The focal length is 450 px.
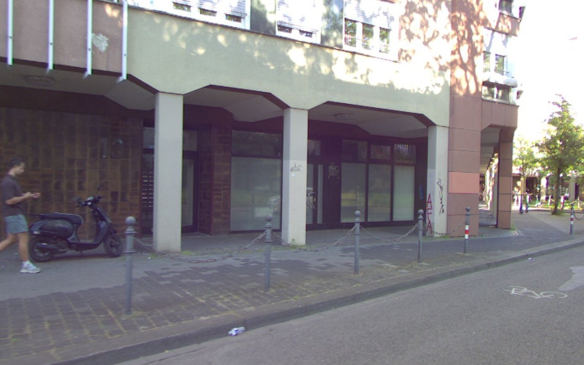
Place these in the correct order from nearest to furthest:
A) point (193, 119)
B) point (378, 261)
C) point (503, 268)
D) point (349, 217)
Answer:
1. point (378, 261)
2. point (503, 268)
3. point (193, 119)
4. point (349, 217)

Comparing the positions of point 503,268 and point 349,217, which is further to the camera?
point 349,217

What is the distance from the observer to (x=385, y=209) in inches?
639

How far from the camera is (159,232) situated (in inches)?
346

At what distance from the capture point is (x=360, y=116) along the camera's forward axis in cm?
1429

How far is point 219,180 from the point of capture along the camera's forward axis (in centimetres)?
1215

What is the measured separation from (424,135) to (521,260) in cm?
723

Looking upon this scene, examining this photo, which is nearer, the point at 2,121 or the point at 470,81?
the point at 2,121

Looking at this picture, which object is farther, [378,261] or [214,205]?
[214,205]

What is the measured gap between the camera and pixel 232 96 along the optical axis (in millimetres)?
10892

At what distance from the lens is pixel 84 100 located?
1015 cm

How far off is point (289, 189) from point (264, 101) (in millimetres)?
2123

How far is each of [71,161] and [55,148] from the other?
43cm

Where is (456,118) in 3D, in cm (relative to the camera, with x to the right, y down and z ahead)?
(469, -178, 1368)

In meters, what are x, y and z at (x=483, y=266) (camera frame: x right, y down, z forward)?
(3.77, 1.61, 9.46)

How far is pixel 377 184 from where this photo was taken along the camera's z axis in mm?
15959

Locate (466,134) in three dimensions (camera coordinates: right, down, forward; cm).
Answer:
(503, -134, 1390)

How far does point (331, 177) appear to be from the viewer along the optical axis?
14.7 m

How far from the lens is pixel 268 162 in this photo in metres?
13.5

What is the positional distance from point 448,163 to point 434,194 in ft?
3.25

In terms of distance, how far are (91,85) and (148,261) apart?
14.1 ft

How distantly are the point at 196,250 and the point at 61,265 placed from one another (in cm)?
274

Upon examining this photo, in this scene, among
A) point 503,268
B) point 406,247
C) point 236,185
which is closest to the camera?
point 503,268
